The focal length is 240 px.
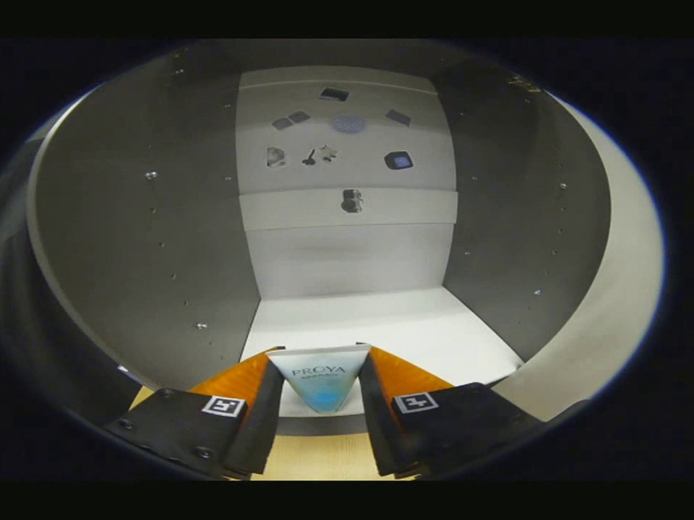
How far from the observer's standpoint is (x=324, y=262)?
384 mm

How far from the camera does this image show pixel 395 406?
69 mm

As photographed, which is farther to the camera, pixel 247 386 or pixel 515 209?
pixel 515 209

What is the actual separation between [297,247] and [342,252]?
2.84 inches

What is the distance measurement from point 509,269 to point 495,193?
118 mm

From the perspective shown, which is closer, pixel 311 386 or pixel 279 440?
pixel 311 386

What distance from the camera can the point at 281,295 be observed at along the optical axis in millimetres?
394

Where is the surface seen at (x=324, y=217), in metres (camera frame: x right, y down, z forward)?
(-0.034, -0.076, 0.356)

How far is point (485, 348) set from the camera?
0.246 m

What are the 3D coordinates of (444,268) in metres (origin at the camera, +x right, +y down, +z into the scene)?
(0.183, 0.016, 0.419)

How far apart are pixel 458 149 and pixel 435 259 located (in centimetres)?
22.8

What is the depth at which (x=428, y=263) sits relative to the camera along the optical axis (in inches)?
16.15

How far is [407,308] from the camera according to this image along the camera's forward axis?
1.175ft

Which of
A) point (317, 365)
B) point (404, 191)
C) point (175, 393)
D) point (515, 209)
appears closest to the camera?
point (175, 393)

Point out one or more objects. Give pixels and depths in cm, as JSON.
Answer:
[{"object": "pale back wall", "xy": [350, 260], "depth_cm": 38.8}, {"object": "open cabinet", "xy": [140, 238], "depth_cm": 11.5}]

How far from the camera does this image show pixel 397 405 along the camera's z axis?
0.224ft

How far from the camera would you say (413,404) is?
67mm

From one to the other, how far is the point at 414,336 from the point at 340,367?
18.9 centimetres
